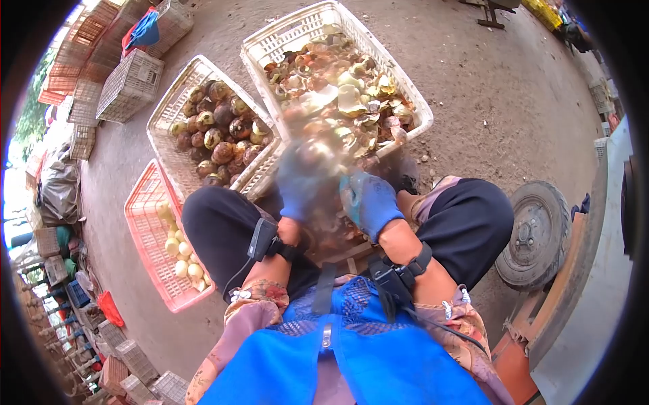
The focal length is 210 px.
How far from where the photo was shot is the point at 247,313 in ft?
0.817

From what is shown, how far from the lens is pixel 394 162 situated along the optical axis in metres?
0.698

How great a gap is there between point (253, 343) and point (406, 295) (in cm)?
22.4

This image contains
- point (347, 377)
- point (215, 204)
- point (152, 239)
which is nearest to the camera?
point (347, 377)

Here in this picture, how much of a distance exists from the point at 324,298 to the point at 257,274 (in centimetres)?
12.5

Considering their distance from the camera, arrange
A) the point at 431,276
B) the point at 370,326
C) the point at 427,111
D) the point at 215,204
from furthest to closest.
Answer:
the point at 427,111 → the point at 215,204 → the point at 431,276 → the point at 370,326

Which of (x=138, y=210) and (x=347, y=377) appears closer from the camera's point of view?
(x=347, y=377)

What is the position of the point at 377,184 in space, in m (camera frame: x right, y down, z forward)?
(0.088, -0.036, 0.321)

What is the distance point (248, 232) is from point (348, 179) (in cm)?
19.0

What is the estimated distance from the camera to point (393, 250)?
0.959 ft

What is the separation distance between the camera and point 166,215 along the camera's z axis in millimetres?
757

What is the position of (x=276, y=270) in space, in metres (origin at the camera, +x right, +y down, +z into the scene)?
(-0.078, 0.111, 0.346)

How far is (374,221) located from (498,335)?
1.227m

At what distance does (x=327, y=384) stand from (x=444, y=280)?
0.741ft

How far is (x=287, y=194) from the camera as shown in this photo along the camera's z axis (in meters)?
0.374

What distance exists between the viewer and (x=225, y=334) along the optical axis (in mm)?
211

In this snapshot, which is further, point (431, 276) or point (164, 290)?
point (164, 290)

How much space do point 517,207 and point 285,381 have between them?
84.2 cm

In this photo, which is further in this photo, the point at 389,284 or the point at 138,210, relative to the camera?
the point at 138,210

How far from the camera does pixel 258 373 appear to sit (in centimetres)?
15.7

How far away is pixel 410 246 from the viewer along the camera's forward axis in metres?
0.289

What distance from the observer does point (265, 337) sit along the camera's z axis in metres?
0.203

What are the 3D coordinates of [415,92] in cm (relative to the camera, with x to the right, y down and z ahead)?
(22.1, -26.8, 39.8)
